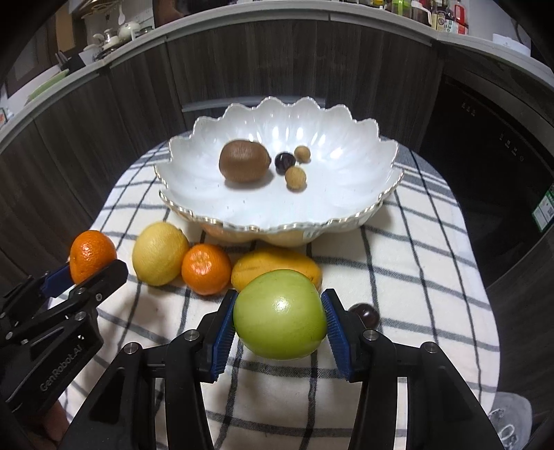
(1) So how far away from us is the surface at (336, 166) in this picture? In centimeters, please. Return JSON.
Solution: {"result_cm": 28.0}
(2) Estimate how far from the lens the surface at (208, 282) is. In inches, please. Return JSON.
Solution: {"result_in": 6.6}
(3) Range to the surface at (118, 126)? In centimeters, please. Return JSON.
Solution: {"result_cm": 72.1}
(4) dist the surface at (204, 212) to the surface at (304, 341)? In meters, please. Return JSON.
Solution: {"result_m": 0.186}
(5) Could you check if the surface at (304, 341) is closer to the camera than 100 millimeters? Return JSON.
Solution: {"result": true}
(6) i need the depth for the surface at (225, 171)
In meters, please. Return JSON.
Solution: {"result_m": 0.242}
